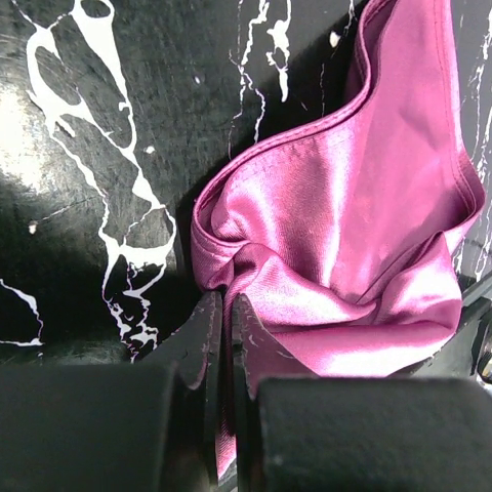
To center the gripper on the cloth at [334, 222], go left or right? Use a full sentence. The cloth at [334, 222] is positioned to the gripper's right.
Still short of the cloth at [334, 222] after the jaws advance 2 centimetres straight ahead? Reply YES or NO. YES
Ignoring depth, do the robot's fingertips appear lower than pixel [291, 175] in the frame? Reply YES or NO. YES.
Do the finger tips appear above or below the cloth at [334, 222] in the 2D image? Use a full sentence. The finger tips appear below the cloth at [334, 222] in the 2D image.
